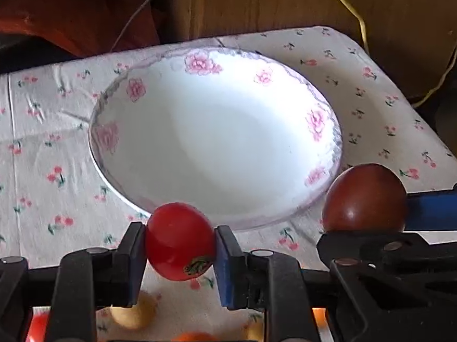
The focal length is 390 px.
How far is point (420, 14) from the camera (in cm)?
43.1
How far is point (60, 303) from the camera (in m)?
0.075
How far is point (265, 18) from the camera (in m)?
0.397
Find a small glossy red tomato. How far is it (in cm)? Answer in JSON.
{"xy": [179, 240], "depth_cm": 14.1}
